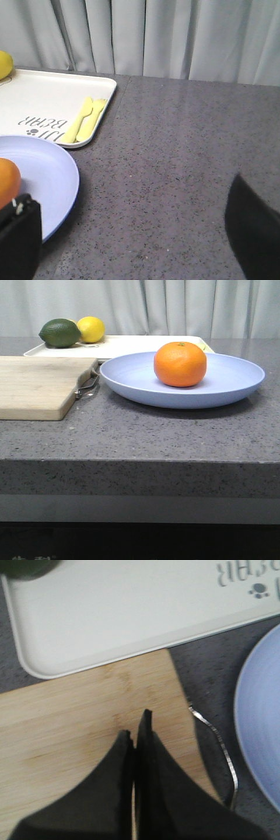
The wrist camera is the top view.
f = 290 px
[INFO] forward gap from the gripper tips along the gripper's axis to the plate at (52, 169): 10.6 in
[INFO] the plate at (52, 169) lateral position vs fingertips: left by 4.3 in
